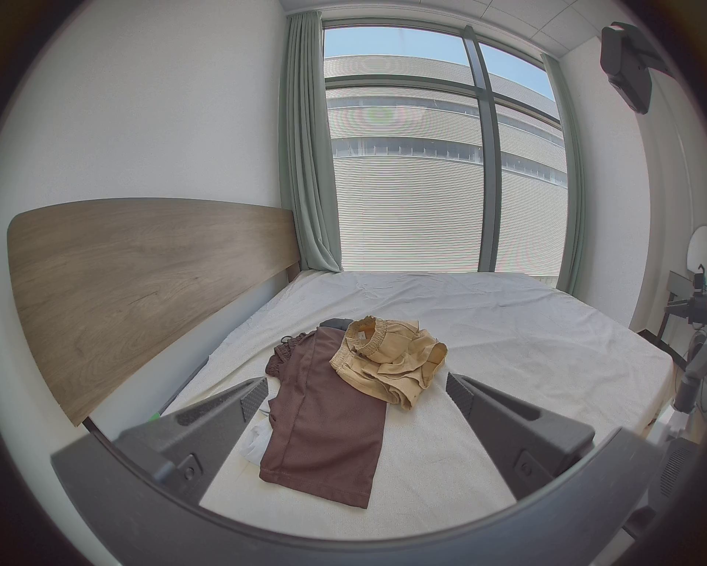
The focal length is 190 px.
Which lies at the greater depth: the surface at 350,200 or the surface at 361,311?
The surface at 350,200.
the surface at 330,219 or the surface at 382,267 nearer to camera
The surface at 330,219.
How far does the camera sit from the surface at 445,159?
1.30 meters.
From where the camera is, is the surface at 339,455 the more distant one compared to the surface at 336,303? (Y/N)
N.
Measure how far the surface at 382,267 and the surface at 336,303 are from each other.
0.79 meters.
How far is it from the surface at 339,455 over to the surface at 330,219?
1.34 meters.
